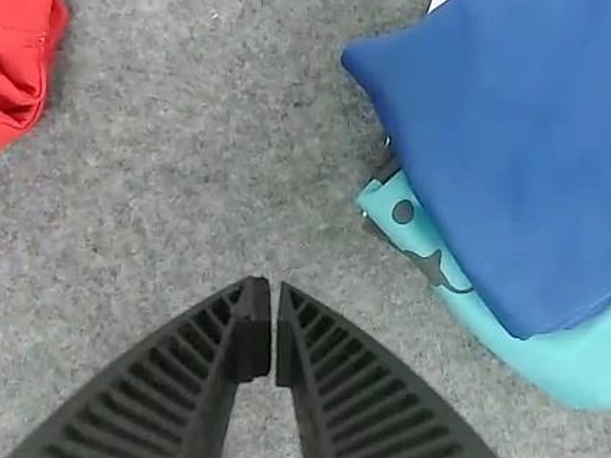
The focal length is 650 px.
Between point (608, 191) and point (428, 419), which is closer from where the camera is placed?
point (428, 419)

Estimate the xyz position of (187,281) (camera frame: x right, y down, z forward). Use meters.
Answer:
(-0.052, 0.023, 0.287)

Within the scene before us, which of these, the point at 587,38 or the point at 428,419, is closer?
the point at 428,419

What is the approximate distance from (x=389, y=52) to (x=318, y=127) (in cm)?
5.3

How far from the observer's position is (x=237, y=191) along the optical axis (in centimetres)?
29.2

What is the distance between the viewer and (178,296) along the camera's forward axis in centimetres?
28.6

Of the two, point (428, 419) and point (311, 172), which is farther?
point (311, 172)

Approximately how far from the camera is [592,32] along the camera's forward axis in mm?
267

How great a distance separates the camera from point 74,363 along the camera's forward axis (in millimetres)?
277

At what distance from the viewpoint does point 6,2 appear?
0.246 meters

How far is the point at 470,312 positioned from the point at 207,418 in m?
0.192

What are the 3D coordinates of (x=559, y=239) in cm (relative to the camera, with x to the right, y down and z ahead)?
(10.0, 0.4, 25.5)

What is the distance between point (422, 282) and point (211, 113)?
0.414 feet

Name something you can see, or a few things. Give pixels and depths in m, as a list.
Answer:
- blue shirt (575,103): 0.264 m
- teal shirt (591,351): 0.266 m

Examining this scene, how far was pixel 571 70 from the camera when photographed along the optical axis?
265 mm

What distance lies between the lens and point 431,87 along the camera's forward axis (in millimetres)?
262

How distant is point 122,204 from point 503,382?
19.8cm

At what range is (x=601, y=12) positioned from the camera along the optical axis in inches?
10.52
